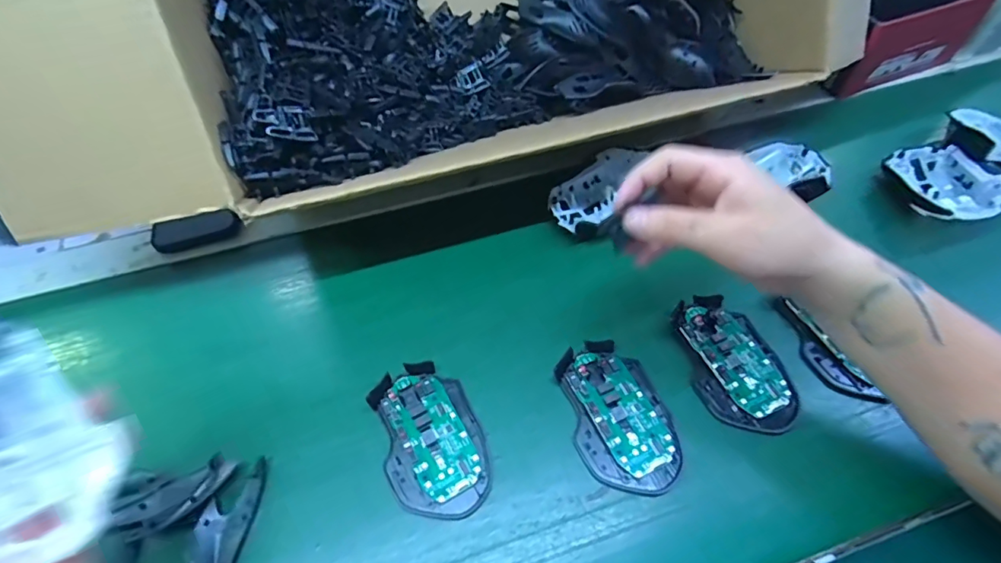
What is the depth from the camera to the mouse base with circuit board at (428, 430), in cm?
36.4
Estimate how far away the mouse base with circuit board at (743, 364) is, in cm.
39.1
